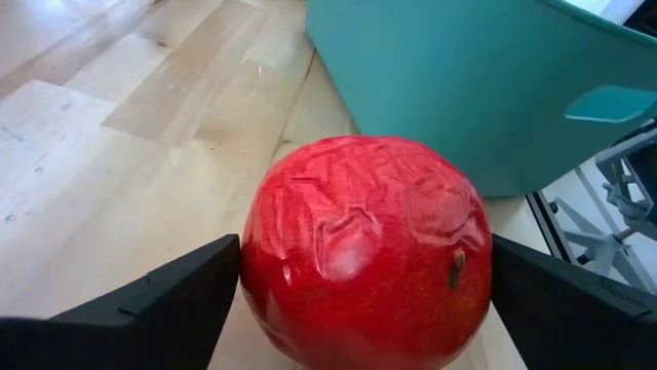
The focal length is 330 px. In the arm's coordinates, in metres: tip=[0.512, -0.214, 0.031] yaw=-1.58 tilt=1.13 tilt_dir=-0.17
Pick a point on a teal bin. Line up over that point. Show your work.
Teal bin: pixel (482, 83)
Going straight down, the gripper lands at: (362, 246)
Offset right in the image ≈ 0.043 m
Offset up in the image ≈ 0.066 m
Image right, in the arm's axes = (cos(yaw), sin(yaw)) = (cos(-1.58), sin(-1.58)) = (-0.009, -1.000)
Image up, in the arm's axes = (-sin(yaw), cos(yaw)) = (1.000, -0.009)
Move = offset right × image right + offset up × image up = 0.043 × (-0.009, -1.000) + 0.066 × (1.000, -0.009) = (0.066, -0.044) m
New position = tip + move = (0.512, -0.214) + (0.066, -0.044) = (0.578, -0.258) m
Length of the move = √(0.066² + (-0.044)²) = 0.079 m
Lined up before moving (within 0.02 m)? 0.079 ≥ 0.02, so no
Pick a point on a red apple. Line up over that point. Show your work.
Red apple: pixel (366, 252)
Going straight down, the gripper lands at: (362, 246)
Offset right in the image ≈ -0.011 m
Offset up in the image ≈ -0.019 m
Image right, in the arm's axes = (cos(yaw), sin(yaw)) = (cos(-1.58), sin(-1.58)) = (-0.009, -1.000)
Image up, in the arm's axes = (-sin(yaw), cos(yaw)) = (1.000, -0.009)
Move = offset right × image right + offset up × image up = -0.011 × (-0.009, -1.000) + (-0.019) × (1.000, -0.009) = (-0.019, 0.011) m
New position = tip + move = (0.512, -0.214) + (-0.019, 0.011) = (0.493, -0.203) m
Length of the move = √((-0.019)² + 0.011²) = 0.022 m
Lined up before moving (within 0.02 m)? 0.022 ≥ 0.02, so no
